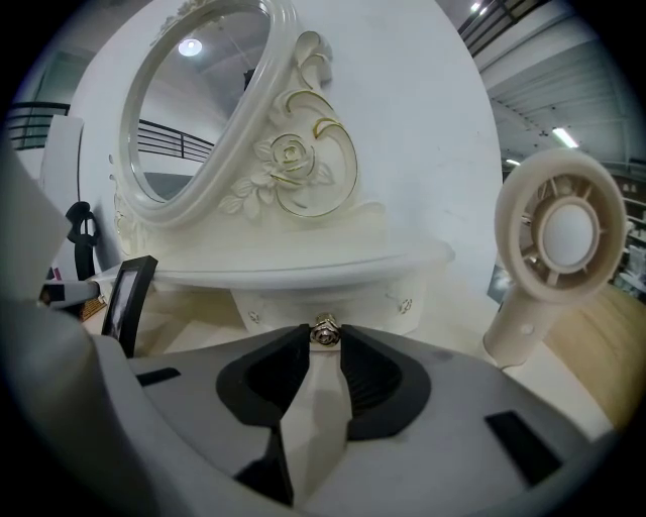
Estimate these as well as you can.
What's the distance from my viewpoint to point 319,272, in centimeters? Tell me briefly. Measured from the camera, point 319,272 is 8.6 centimeters away.
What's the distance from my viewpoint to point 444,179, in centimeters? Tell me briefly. Measured from the camera, point 444,179 is 20.4 centimeters away.
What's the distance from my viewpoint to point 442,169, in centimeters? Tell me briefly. Measured from the camera, point 442,169 is 19.9 centimeters away.
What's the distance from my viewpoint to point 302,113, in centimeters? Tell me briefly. Measured from the camera, point 302,113 is 16.0 centimeters away.
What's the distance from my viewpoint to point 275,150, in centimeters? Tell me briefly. Measured from the camera, point 275,150 is 17.0 centimeters away.
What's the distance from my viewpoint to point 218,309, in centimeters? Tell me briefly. Measured from the camera, point 218,309 is 19.1 centimeters away.
